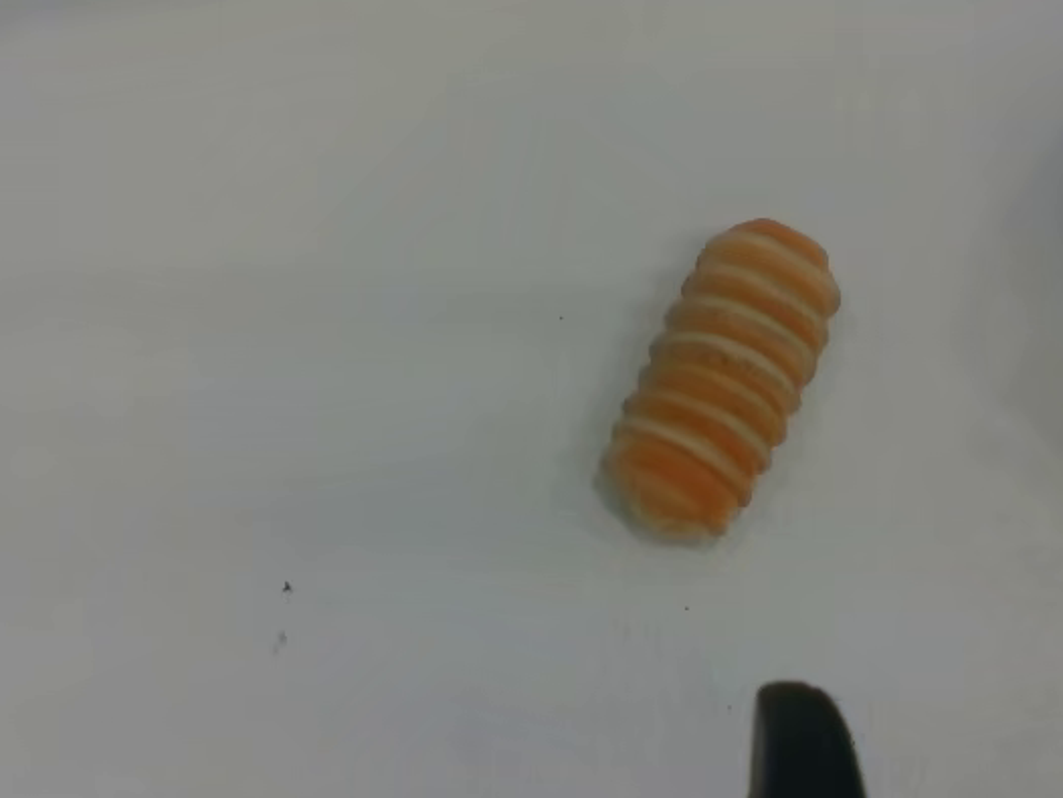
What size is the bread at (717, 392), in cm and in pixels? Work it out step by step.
Real span: about 14.6 cm
Edge pixels: (651, 534), (793, 230)
Span in the image = sqrt((793 - 651)^2 + (534 - 230)^2) = 336 px
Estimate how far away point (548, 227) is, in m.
0.554
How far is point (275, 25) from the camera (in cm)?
59.4
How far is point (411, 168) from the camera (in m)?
0.563
